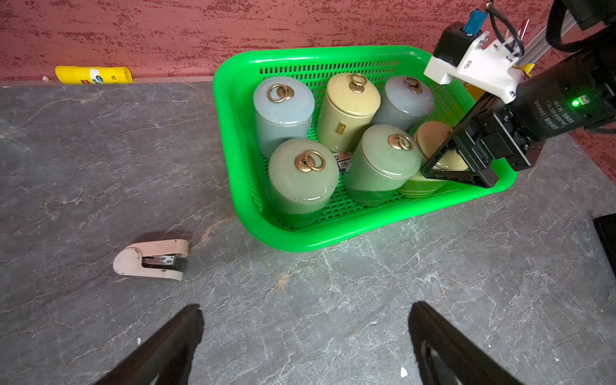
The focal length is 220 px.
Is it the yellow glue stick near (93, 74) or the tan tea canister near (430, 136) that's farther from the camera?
The yellow glue stick
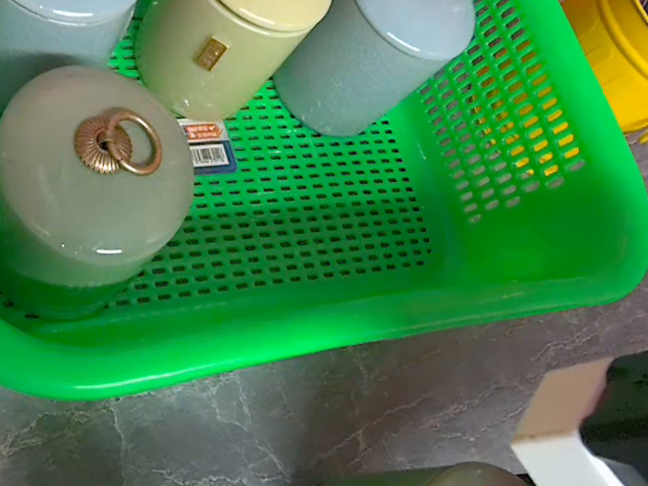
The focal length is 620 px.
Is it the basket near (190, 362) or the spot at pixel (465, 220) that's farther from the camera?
The spot at pixel (465, 220)
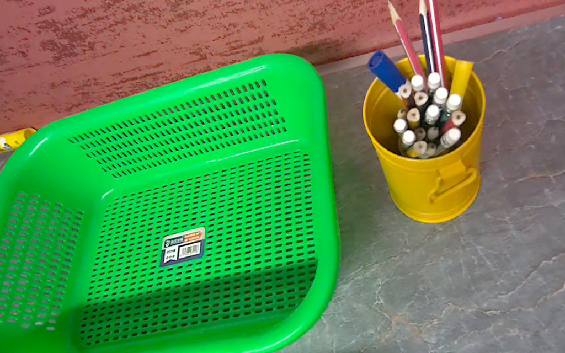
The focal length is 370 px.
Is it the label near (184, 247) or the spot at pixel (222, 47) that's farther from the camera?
The spot at pixel (222, 47)
